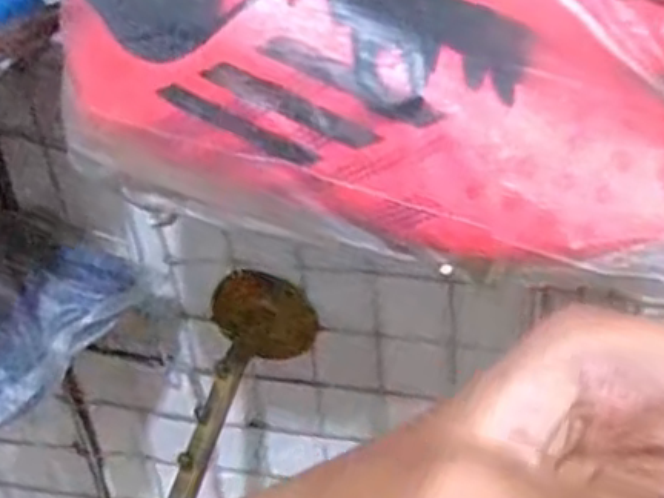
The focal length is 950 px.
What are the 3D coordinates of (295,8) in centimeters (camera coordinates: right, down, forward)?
(-1.3, -8.3, 33.2)

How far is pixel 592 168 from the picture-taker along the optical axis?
1.078ft

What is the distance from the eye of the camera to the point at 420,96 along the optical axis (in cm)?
32.8

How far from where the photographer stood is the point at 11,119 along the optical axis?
0.62m

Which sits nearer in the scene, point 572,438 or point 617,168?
point 572,438

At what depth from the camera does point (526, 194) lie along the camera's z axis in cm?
32.7

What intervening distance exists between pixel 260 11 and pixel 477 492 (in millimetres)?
230

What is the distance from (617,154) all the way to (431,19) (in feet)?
0.26

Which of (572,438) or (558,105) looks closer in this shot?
(572,438)

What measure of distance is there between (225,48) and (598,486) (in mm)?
208

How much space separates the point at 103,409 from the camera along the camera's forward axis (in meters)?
0.76

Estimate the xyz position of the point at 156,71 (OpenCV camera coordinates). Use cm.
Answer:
(-6.4, -6.4, 34.7)

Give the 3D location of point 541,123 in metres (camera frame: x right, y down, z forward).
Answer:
(0.072, -0.043, 0.329)

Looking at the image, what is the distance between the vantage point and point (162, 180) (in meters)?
0.38

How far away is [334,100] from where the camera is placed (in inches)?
13.23

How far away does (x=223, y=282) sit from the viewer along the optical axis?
2.123ft

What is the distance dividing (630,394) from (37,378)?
423mm

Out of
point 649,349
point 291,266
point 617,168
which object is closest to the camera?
point 649,349

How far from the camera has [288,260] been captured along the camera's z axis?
2.022ft

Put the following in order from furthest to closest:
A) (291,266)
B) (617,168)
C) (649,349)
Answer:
(291,266), (617,168), (649,349)

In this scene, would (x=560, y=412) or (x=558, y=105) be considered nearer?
(x=560, y=412)

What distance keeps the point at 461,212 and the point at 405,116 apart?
0.04m

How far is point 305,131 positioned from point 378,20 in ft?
0.15
